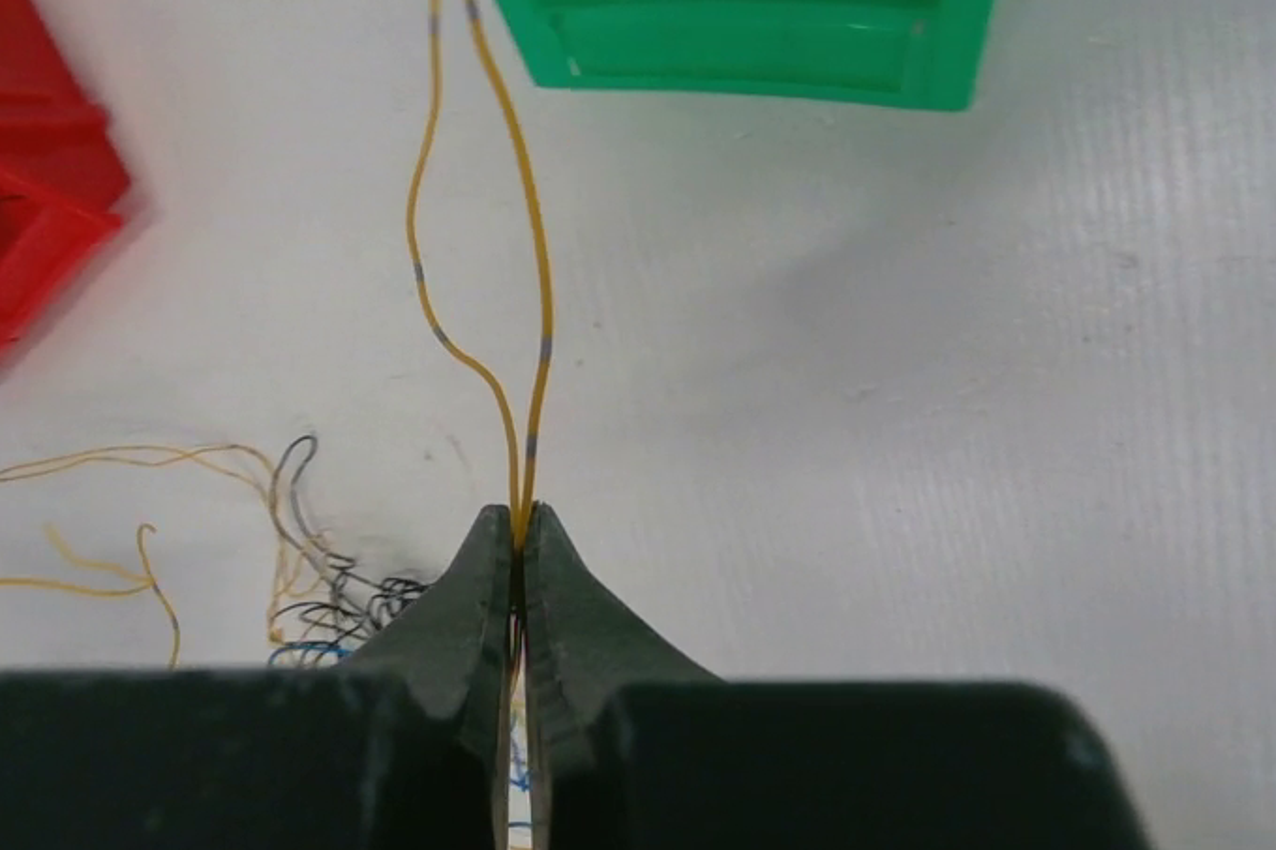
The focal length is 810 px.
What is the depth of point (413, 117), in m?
0.306
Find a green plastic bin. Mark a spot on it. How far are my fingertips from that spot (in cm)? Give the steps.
Where the fingertips would meet: pixel (519, 513), depth ≈ 14.9 cm
Green plastic bin: pixel (826, 29), depth ≈ 19.3 cm
Ahead = object depth - fingertip depth = 19.3 - 14.9 = 4.4 cm
Right of the fingertips ≈ 7.3 cm
Down from the fingertips ≈ -11.1 cm
Straight-line distance = sqrt(ahead^2 + right^2 + down^2) = sqrt(4.4^2 + 7.3^2 + (-11.1)^2) = 14.0 cm
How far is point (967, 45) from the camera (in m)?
0.184
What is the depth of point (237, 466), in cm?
41.5
